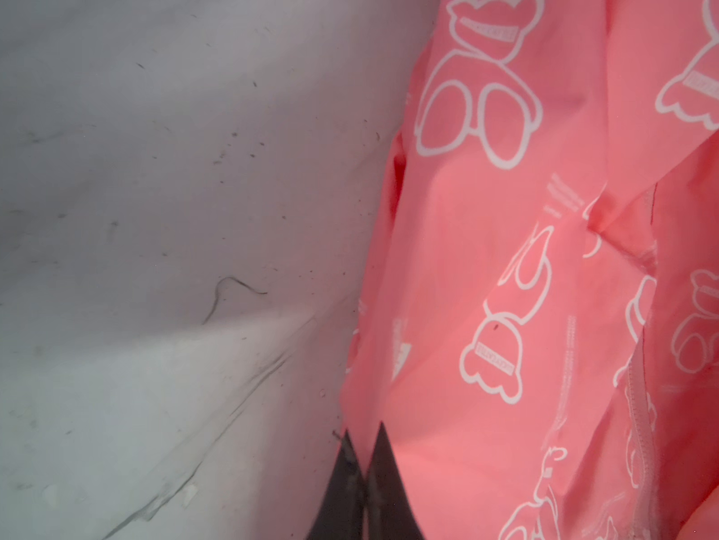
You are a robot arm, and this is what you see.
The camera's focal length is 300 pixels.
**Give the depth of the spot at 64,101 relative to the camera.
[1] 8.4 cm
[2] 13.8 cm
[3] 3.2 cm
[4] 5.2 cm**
2

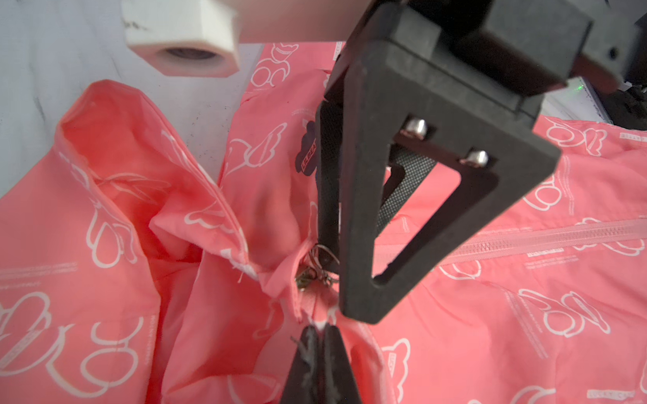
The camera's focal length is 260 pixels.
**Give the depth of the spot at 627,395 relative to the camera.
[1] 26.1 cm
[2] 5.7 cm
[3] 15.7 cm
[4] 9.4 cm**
3

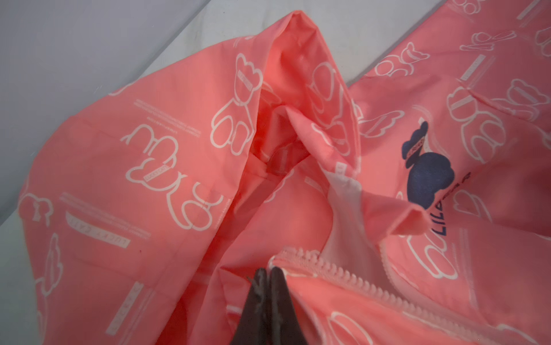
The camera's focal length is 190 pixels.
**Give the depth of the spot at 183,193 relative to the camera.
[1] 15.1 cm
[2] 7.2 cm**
1

